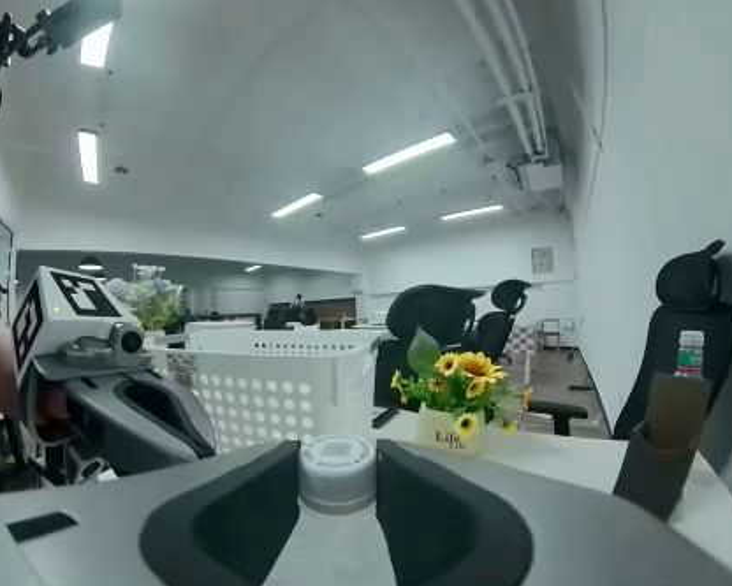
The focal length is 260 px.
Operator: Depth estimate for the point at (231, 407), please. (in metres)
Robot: Approximately 0.23 m.
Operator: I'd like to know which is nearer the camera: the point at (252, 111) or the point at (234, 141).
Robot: The point at (252, 111).
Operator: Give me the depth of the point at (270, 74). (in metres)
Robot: Approximately 2.49 m.
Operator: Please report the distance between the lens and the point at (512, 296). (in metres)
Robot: Approximately 1.37 m.
